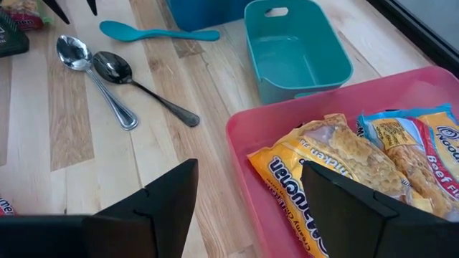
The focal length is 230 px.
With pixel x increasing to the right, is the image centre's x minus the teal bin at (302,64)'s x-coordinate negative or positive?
Negative.
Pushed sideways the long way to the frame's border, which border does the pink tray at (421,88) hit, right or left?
Left.
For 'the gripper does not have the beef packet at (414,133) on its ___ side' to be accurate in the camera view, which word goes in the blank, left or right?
Left.
